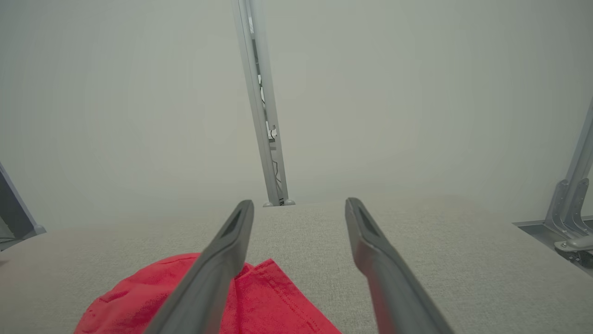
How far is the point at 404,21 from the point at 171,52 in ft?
2.12

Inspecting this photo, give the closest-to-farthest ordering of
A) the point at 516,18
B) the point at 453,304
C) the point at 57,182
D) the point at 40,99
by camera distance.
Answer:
the point at 453,304 < the point at 516,18 < the point at 40,99 < the point at 57,182

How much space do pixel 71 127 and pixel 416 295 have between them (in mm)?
1032

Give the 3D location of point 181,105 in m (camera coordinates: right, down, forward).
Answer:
(-0.348, -0.241, 0.690)

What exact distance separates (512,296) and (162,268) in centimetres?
37.6

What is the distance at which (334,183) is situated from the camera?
777mm

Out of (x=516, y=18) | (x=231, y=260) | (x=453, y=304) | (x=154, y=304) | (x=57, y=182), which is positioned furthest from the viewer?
(x=57, y=182)

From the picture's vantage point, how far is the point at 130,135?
28.56 inches

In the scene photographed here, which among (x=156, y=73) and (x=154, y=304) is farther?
(x=156, y=73)

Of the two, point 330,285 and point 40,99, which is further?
point 40,99

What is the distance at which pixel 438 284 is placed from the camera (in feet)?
0.85

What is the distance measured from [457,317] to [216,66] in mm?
747

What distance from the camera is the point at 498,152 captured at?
710 millimetres

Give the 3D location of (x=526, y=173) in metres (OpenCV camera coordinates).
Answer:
(0.766, -0.038, 0.729)

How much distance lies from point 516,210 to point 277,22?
1004mm

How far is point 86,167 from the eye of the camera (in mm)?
768

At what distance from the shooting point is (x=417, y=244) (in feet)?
1.08

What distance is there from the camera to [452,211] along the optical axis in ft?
1.33

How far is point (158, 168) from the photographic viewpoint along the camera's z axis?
765 mm

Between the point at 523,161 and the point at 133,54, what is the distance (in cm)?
124.5

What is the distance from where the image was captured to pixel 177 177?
0.78m

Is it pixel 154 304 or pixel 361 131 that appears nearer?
pixel 154 304

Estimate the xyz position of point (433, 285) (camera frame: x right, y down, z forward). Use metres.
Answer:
(0.159, 0.116, 0.260)
